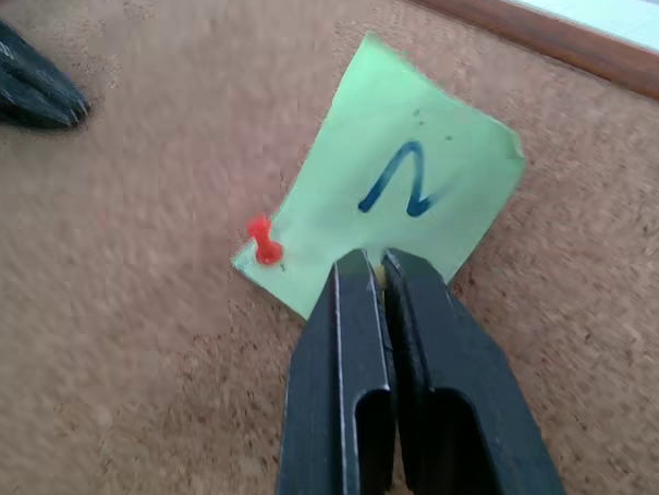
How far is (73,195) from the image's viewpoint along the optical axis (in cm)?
14.0

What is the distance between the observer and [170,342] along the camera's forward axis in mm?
109

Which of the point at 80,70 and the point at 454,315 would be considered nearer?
the point at 454,315

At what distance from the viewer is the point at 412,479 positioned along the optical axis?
6.6 cm

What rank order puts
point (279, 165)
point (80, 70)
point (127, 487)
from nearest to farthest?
point (127, 487)
point (279, 165)
point (80, 70)

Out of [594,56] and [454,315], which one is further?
[594,56]

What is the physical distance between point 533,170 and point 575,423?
0.222 ft

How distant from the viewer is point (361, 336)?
0.068 meters

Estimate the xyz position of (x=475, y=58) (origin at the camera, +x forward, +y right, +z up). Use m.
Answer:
(0.149, 0.051, 0.066)

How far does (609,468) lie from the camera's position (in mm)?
85

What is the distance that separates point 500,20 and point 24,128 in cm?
18.3

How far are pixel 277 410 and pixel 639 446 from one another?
7.5cm

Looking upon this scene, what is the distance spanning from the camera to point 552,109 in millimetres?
133

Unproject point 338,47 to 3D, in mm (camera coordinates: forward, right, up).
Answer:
(161, 3, 76)

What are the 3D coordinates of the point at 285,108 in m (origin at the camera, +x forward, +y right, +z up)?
(0.148, -0.015, 0.048)

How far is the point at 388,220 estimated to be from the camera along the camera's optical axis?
11.2cm

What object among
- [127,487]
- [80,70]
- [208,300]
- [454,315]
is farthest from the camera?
[80,70]

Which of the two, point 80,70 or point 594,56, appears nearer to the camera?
point 594,56

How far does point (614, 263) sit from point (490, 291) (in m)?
0.032

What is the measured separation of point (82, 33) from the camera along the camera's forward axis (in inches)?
7.48

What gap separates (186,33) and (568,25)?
148mm

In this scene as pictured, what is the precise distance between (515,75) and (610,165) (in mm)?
44

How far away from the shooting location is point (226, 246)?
122 mm
